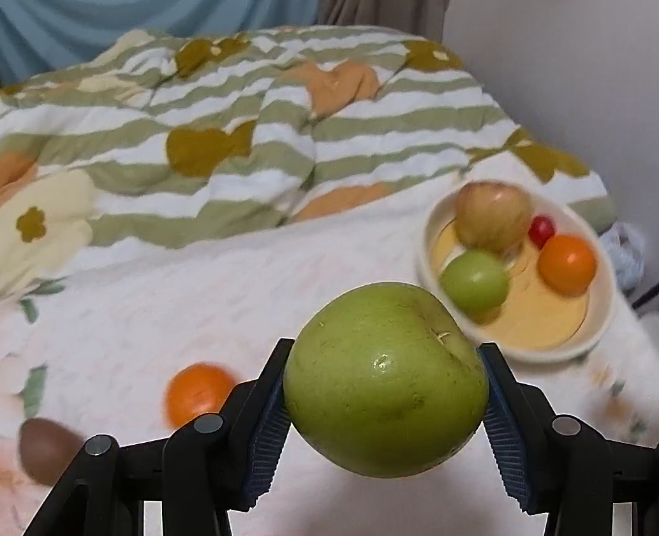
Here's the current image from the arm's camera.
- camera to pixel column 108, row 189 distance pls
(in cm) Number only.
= 62.8
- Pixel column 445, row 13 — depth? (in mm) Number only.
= 1141
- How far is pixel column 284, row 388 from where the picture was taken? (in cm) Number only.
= 9.4
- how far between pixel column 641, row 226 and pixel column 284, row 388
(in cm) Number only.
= 92.6
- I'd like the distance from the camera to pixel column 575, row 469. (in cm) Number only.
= 5.6
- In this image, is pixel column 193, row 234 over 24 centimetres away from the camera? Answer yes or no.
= Yes
